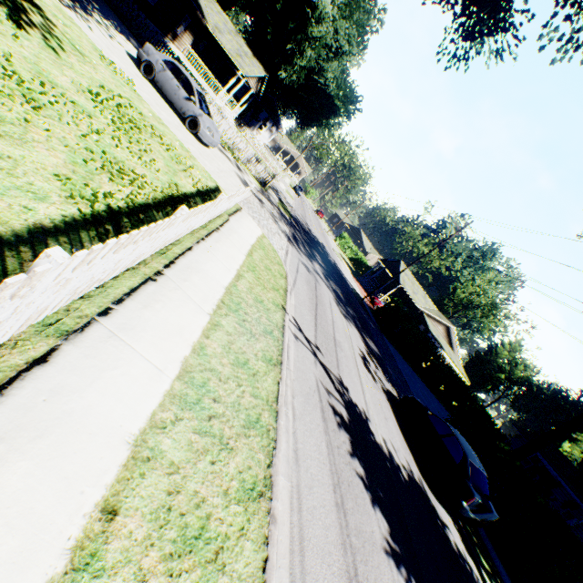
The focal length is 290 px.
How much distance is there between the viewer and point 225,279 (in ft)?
22.5

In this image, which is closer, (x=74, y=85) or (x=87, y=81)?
(x=74, y=85)

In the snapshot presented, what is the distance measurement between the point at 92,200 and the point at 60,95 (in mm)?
3308

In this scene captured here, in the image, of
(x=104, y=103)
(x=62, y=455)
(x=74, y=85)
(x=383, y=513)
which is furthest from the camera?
(x=104, y=103)

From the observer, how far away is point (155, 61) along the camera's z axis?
1331 centimetres

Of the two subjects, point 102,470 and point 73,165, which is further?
point 73,165

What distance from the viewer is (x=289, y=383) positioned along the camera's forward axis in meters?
6.40

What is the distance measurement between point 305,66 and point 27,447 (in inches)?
1664

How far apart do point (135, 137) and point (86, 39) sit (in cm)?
565

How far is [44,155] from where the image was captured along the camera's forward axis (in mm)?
4582

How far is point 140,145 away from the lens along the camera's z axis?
26.5ft

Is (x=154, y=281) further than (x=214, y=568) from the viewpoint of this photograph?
Yes

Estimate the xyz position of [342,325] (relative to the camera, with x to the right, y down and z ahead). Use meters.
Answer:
(2.52, 1.70, 14.52)

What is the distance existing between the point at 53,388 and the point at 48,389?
0.04 m

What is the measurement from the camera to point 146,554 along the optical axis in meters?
2.38

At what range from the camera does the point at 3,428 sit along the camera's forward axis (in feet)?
7.09

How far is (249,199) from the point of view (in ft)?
51.4

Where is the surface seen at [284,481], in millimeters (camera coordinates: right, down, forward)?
(-103, 2853, 4379)

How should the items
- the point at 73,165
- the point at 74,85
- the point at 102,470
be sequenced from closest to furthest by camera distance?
the point at 102,470 < the point at 73,165 < the point at 74,85

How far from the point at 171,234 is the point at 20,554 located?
13.5 feet

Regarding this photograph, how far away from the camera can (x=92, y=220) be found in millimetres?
4422

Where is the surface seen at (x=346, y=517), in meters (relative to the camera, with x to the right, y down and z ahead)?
(0.95, 3.91, 5.03)

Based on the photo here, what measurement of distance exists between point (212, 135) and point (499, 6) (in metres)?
13.5
